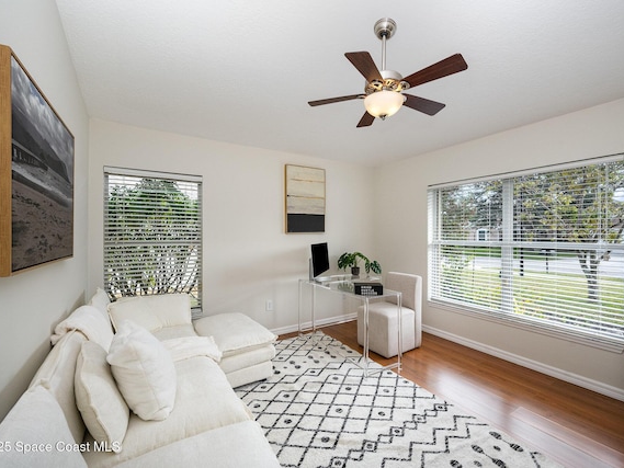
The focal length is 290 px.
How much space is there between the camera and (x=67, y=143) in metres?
1.72

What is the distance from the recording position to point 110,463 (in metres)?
1.16

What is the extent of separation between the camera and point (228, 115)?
2763mm

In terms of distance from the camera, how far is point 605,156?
238cm

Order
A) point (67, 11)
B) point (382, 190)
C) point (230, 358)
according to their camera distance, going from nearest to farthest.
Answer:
point (67, 11), point (230, 358), point (382, 190)

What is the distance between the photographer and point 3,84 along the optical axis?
0.91m

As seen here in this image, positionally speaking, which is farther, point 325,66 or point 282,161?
point 282,161

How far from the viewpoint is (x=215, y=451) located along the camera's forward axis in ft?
3.92

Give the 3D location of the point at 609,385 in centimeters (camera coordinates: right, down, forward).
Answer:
(251, 128, 236)

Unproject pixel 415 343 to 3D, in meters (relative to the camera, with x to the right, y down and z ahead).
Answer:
(1.21, 1.29, 3.35)

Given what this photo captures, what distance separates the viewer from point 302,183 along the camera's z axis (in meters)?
4.05

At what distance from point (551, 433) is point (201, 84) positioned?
351 cm

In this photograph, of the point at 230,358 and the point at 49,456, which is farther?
the point at 230,358

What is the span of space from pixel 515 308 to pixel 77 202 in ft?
13.6

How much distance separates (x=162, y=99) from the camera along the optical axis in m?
2.46

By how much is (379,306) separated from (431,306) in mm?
900

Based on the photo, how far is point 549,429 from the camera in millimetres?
1964

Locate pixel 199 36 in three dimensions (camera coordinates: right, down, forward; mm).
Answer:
(-644, -1131, 1682)

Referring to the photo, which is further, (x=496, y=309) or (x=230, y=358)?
(x=496, y=309)

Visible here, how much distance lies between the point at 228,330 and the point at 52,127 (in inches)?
75.1

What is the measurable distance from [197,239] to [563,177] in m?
3.83

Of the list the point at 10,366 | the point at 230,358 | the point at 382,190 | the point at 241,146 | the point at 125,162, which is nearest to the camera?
the point at 10,366

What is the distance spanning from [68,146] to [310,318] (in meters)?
3.31
